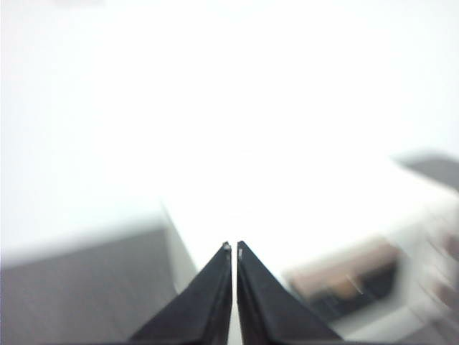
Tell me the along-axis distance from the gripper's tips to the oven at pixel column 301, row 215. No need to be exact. The forward offset of the oven at pixel column 301, row 215 from the gripper's fingertips along the approach axis is 25 centimeters.
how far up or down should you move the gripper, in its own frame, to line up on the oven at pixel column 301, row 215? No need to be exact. In the gripper's frame, the vertical correction needed to align with the oven at pixel column 301, row 215 is 12 centimeters down.
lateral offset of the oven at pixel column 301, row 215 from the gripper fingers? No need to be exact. To be in line with the oven at pixel column 301, row 215, the fingertips should slide 8 centimeters to the right.
